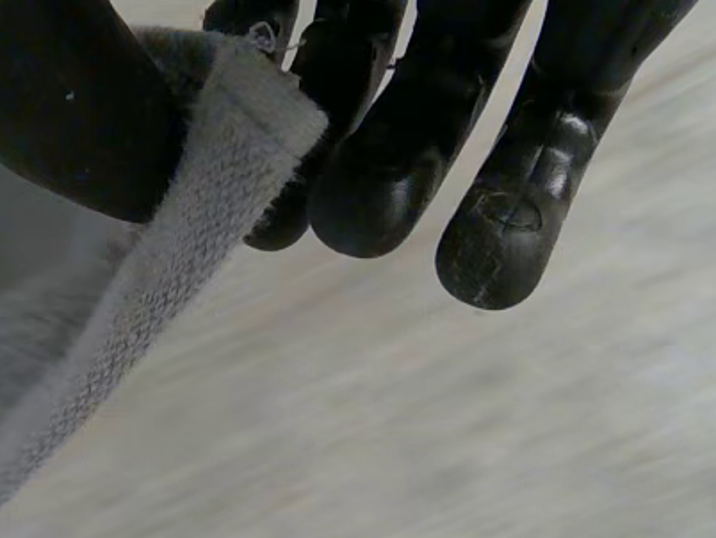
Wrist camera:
distance camera the point at (537,316)
Use m. Just the number.
Answer:
0.571
How far does the camera sit from the point at (195,521) in m? Just the number.
Answer:
0.524
i need the depth for the point at (554,357)
Use m. Just the number.
Answer:
0.558
How much farther than the point at (707,442) is the point at (593,161) from the camera in m? Just the number.
Answer:
0.088
